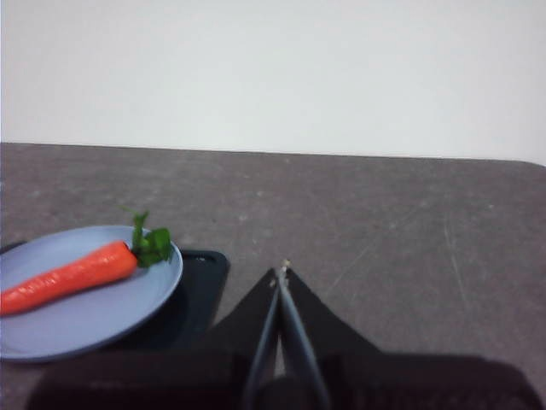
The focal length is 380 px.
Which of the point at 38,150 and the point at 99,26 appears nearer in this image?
the point at 99,26

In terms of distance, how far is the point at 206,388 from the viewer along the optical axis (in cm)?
5.3

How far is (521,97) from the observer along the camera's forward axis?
2.336 ft

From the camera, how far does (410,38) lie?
0.680 m

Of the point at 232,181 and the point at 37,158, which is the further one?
the point at 37,158

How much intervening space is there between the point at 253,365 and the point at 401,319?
32.8 cm

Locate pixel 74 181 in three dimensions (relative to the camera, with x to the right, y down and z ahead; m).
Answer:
(-0.338, -0.037, 0.638)

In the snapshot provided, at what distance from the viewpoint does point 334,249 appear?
0.475 meters

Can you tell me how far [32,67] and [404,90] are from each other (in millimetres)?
703

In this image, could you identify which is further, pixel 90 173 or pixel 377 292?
pixel 90 173

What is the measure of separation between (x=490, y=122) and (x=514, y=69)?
99 mm

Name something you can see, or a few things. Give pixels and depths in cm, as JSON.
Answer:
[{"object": "black tray", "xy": [201, 286], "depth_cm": 40.1}, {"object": "carrot", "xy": [72, 277], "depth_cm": 36.7}, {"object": "blue plate", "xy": [94, 315], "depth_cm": 36.0}]

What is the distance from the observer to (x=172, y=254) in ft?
1.371

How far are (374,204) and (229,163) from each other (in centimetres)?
28.8

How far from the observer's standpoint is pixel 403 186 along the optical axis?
0.645 metres

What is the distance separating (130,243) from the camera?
0.436 meters

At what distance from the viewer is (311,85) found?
72.3 centimetres

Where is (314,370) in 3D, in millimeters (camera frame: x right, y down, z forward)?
(7, 33, 77)
